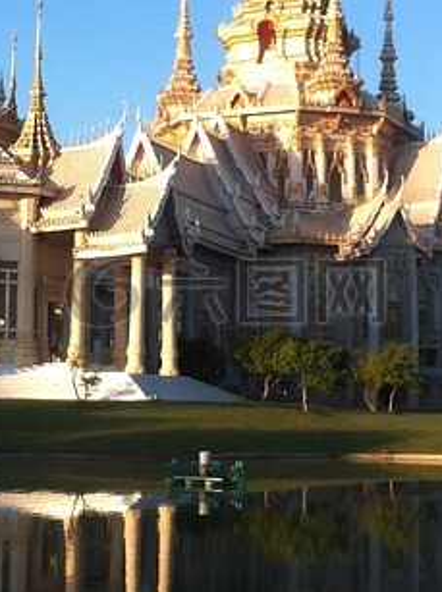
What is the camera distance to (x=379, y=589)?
1316 cm

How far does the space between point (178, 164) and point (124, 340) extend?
9.48 m

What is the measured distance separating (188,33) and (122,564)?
6493 cm

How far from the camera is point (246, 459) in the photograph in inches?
1285

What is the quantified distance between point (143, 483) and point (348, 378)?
889 inches

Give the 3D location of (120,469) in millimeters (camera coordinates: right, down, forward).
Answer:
(-2370, 4101, 29715)

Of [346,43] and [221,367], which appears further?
[346,43]

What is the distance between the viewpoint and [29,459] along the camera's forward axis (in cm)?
3110

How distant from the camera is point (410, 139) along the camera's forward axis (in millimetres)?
67921

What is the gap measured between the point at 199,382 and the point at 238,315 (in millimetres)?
9863

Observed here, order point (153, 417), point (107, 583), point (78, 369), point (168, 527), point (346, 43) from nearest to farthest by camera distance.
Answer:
point (107, 583) → point (168, 527) → point (153, 417) → point (78, 369) → point (346, 43)

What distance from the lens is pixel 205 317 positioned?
5345 cm

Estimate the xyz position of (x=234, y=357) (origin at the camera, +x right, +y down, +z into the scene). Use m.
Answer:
(0.53, 2.44, 49.70)

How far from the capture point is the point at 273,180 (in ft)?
204

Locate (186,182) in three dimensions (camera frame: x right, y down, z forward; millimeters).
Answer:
(-1501, -4925, 54301)

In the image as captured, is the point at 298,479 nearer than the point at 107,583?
No

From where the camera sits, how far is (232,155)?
5997 cm

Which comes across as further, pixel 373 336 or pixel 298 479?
pixel 373 336

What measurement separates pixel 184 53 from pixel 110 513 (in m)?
58.9

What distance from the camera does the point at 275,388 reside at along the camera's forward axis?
175 ft

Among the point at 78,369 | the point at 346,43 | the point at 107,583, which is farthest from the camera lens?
the point at 346,43

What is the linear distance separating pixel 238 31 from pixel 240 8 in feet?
4.83

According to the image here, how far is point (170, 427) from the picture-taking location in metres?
34.7
